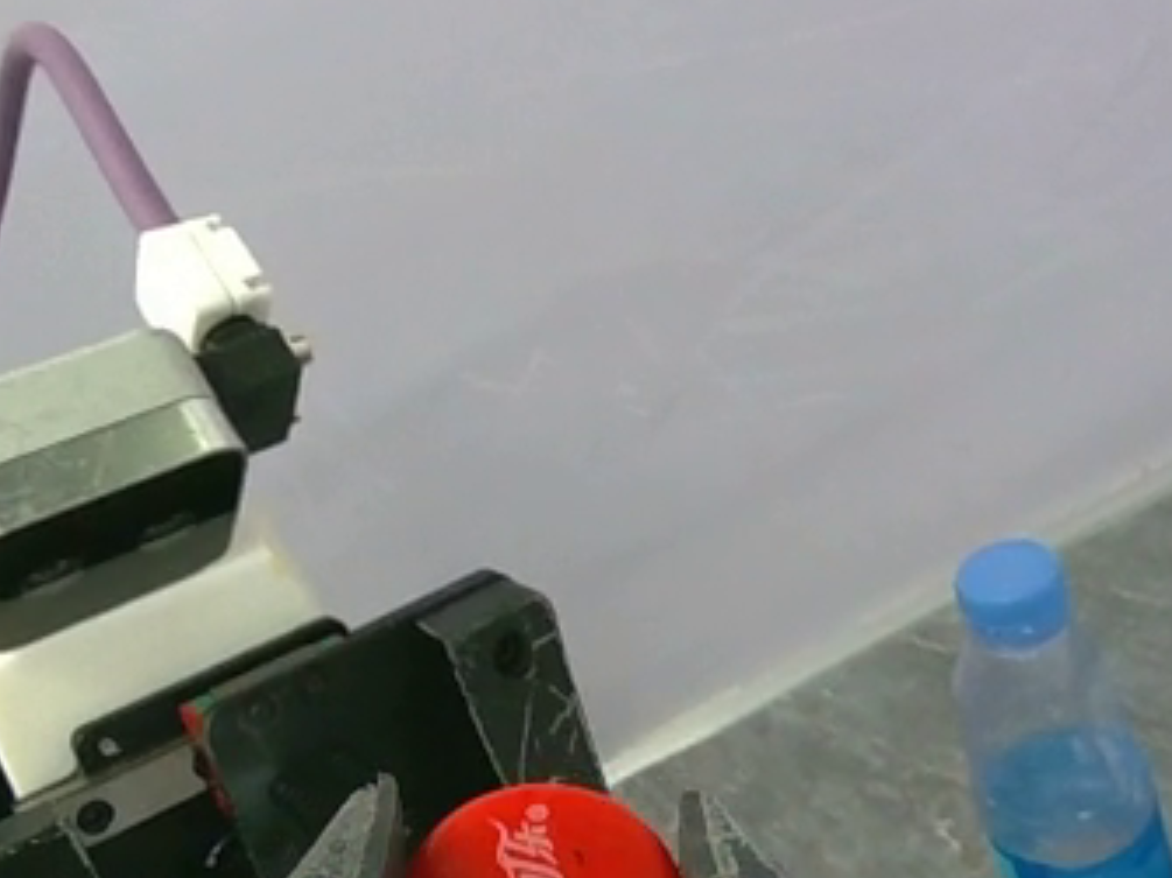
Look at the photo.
(1) If this image loads line by line from the top down, which of the blue cap seen at column 1012, row 592 or the blue-labelled bottle seen at column 1058, row 760 appears on screen first?
Solution: the blue cap
(2) Which of the blue-labelled bottle seen at column 1058, row 760 or the blue cap seen at column 1012, row 592 would a compact lightbox more easily hold for photographing?
Solution: the blue cap
(3) If a gripper is opened to exactly fit the blue cap seen at column 1012, row 592 and then used on the blue-labelled bottle seen at column 1058, row 760, would the opening be too wide or too narrow?
Solution: too narrow
